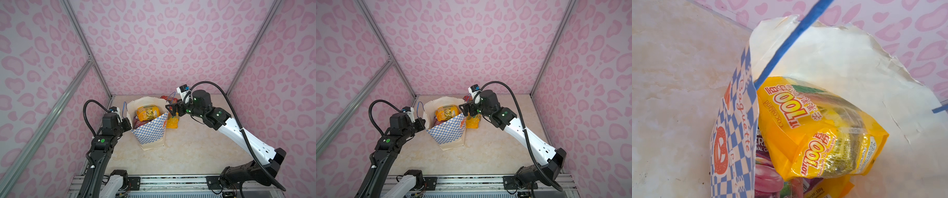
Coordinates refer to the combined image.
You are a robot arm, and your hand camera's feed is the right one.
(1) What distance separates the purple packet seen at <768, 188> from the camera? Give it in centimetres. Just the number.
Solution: 20.6
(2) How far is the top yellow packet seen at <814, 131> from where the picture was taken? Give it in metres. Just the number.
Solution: 0.190
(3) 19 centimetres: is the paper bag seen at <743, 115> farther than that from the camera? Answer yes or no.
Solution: no
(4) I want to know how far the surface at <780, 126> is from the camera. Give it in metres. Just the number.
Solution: 0.196
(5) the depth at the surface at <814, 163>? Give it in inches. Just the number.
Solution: 7.6
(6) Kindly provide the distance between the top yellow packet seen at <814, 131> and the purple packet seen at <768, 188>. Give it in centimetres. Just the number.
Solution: 8.9
